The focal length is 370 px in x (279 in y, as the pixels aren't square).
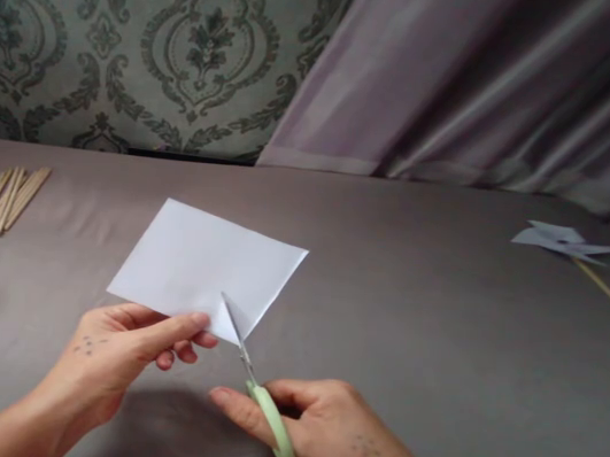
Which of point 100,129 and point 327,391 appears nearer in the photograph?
point 327,391

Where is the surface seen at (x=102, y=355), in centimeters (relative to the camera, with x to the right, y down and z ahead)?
(-10.5, 9.3, 17.3)

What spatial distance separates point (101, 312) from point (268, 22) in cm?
66.7

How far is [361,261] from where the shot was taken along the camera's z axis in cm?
53.5

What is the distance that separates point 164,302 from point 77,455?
15.1cm

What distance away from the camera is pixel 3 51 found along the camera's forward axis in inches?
21.96

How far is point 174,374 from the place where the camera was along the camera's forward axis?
0.909 ft

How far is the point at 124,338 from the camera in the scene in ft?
0.62

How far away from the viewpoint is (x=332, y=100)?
66.9cm

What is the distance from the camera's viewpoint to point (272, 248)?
268mm

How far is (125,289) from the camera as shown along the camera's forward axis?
8.90 inches

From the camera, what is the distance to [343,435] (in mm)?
216

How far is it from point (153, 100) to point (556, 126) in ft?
2.16

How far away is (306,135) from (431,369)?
0.50 m

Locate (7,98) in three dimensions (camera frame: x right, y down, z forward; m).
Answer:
(-0.558, -0.359, 0.610)

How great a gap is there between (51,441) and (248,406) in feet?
0.38

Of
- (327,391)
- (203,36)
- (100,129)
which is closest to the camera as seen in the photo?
(327,391)

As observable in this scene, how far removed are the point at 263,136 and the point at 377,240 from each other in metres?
0.37

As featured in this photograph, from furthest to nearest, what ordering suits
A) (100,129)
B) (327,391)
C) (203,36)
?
1. (100,129)
2. (203,36)
3. (327,391)

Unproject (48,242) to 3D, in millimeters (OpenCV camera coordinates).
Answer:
(-282, 14, 357)

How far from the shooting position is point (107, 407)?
176 mm
